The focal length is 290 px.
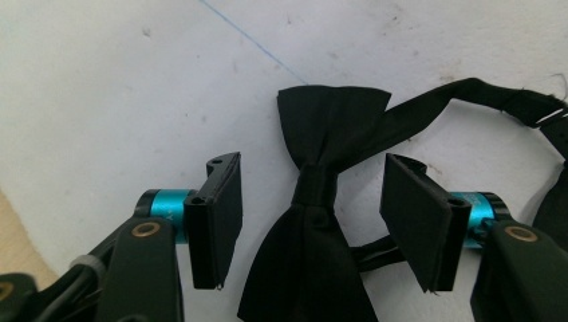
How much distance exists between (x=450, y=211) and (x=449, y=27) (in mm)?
114

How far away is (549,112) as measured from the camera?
0.11m

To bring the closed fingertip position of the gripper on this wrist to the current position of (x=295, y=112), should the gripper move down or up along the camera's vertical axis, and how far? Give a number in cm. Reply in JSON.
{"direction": "up", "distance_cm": 2.9}

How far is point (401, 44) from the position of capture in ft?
0.46

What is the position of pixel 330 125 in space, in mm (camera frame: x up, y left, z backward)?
(15, -19, -120)

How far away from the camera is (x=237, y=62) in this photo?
143mm

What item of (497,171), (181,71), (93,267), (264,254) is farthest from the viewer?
(181,71)

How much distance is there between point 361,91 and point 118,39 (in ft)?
0.42

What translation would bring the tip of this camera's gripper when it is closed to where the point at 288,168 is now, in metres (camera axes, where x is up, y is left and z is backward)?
(0.004, 0.008, -0.014)

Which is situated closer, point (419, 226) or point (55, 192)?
point (419, 226)

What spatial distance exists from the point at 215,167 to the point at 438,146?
9.5 cm

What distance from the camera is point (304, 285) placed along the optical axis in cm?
8.1

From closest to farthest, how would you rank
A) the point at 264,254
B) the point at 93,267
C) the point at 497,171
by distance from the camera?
the point at 93,267 → the point at 264,254 → the point at 497,171

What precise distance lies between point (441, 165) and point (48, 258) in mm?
174

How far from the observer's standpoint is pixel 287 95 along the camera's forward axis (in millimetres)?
130

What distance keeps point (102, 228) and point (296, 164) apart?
9.1 centimetres

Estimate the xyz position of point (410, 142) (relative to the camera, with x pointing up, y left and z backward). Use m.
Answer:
(0.008, -0.055, -0.126)

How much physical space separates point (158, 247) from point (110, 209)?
86 millimetres

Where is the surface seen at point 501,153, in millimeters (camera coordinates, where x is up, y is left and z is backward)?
(3, -92, -122)

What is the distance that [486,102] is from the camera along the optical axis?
0.400 feet

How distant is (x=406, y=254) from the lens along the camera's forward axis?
0.270 ft

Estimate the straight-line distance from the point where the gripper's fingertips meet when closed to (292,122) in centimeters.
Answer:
2.7

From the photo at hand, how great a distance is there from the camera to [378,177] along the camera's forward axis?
124 mm

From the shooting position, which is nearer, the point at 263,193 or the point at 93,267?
the point at 93,267

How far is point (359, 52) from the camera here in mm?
139

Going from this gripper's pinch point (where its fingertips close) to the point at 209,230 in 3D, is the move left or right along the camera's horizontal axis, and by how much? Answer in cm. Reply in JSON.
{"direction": "left", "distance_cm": 2.8}

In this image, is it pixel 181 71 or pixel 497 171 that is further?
pixel 181 71
